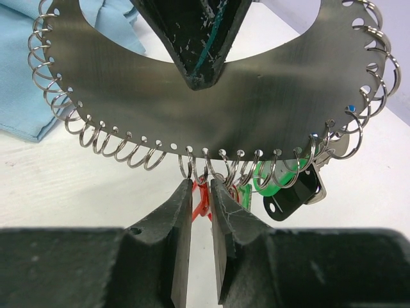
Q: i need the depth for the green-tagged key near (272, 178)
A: Approximately 13.6cm
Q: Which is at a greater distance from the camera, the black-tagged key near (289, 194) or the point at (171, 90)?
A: The black-tagged key near (289, 194)
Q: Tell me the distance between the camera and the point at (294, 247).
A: Approximately 3.2cm
